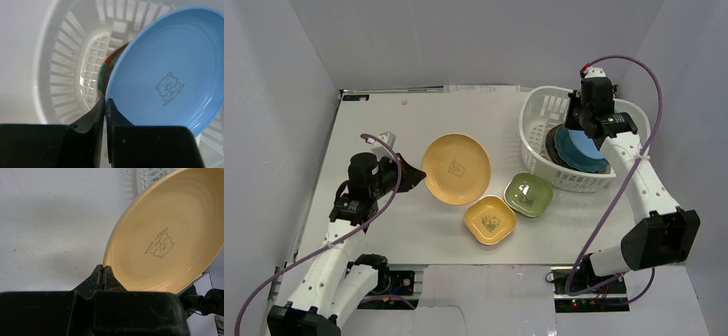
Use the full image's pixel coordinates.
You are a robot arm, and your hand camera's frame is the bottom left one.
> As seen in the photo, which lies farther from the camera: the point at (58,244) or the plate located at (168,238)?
point at (58,244)
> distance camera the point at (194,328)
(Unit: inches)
24
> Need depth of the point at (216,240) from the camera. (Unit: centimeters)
21
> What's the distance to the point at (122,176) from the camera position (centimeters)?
45
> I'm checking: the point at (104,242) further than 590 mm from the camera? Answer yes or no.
No.
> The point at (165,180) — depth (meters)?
0.11
